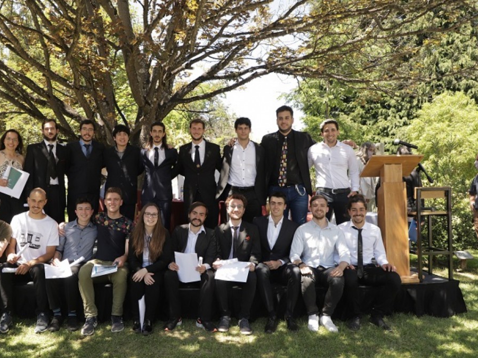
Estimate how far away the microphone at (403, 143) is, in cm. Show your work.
Opposite edges: (393, 141), (417, 146)
Real size across the view ≈ 31.1 cm
Size in pixels = √((417 − 393)² + (146 − 141)²) = 25 px
Focal length ≈ 450 px
Distance = focal length × real size / size in pixels = 450 × 31.1 / 25 = 559.8 cm
